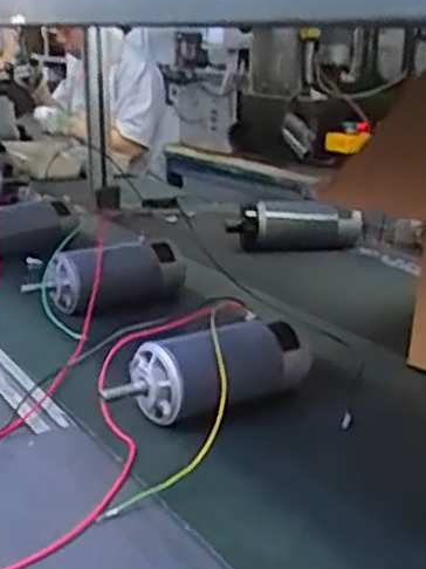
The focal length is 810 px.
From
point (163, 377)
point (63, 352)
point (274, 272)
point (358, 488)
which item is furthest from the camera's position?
point (274, 272)

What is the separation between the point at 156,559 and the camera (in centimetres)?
57.7

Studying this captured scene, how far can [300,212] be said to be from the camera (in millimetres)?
1486

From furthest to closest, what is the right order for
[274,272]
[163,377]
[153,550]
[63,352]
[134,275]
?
[274,272] > [134,275] > [63,352] > [163,377] > [153,550]

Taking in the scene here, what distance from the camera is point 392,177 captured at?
797 millimetres

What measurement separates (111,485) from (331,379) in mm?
338

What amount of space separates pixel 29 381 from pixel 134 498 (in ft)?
0.971

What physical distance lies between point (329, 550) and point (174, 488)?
14.5 cm

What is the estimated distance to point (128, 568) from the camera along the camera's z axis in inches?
22.27

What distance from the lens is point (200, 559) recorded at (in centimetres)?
58.0

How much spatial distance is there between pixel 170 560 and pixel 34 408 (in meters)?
0.310

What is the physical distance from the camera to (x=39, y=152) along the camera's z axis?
2.394 m

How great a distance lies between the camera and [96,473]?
696mm

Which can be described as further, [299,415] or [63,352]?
[63,352]

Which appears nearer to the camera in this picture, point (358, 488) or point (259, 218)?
point (358, 488)

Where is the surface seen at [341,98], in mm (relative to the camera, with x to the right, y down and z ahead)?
(278, -399, 1823)

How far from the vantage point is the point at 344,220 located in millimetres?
1448

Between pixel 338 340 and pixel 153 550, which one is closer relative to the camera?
pixel 153 550

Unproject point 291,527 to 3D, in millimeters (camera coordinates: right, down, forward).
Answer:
(62, 190, 624)

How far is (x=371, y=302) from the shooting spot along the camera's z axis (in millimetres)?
1306

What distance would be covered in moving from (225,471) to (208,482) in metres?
0.028

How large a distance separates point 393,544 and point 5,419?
0.408 meters

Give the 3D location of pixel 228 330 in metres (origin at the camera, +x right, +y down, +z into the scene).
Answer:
(0.017, 0.050, 0.865)
